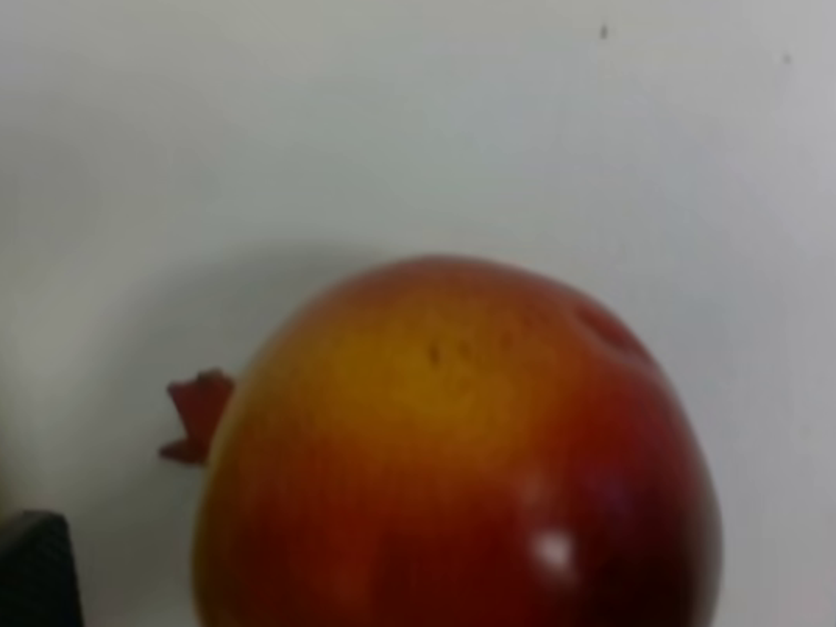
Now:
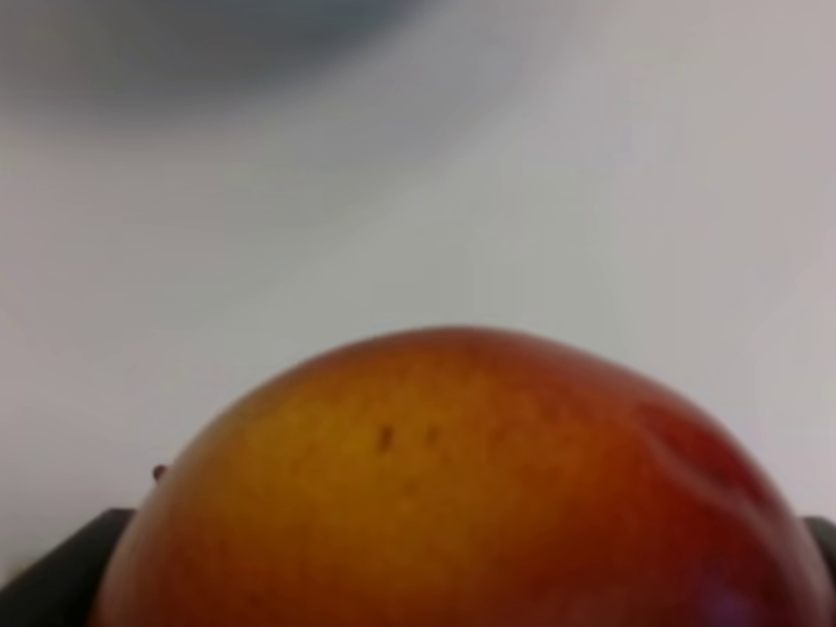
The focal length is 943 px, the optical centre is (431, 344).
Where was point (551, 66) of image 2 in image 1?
out of view
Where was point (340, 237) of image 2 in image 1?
out of view
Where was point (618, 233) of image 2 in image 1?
out of view
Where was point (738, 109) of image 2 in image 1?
out of view
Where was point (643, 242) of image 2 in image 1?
out of view
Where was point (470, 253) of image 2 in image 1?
out of view
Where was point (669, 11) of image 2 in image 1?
out of view
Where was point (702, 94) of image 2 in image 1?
out of view
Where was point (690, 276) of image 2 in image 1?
out of view
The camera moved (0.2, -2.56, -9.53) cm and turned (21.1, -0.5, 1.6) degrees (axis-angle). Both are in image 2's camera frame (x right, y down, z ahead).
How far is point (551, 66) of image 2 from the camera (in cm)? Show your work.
Match in image 1: out of view, so can't triangulate
Depth: about 30.6 cm
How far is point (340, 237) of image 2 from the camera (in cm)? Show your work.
Match in image 1: out of view, so can't triangulate
Depth: about 28.9 cm
